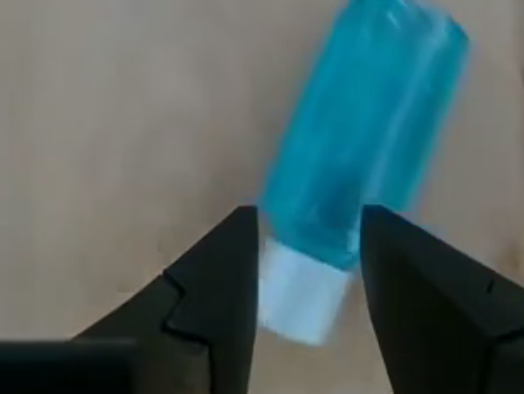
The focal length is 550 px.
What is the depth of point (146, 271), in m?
0.147
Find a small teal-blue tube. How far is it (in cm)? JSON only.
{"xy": [362, 159], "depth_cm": 13.7}
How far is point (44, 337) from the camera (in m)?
0.144
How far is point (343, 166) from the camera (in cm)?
13.6
